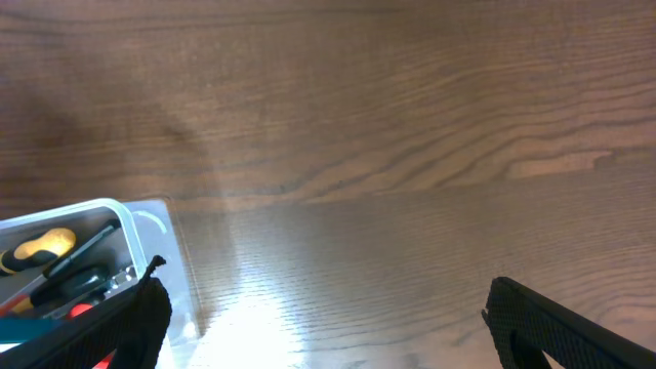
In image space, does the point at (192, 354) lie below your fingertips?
yes

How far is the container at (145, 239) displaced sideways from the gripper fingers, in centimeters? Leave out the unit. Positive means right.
-19.2

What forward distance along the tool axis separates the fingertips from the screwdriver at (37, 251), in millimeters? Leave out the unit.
186

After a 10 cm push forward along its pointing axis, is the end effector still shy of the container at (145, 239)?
yes

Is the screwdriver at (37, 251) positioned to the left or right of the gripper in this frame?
left

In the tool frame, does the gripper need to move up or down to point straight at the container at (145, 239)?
down

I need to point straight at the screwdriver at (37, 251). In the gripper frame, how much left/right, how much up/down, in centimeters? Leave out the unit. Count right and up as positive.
[-27.7, -11.9]

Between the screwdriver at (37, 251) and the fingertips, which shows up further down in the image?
the fingertips

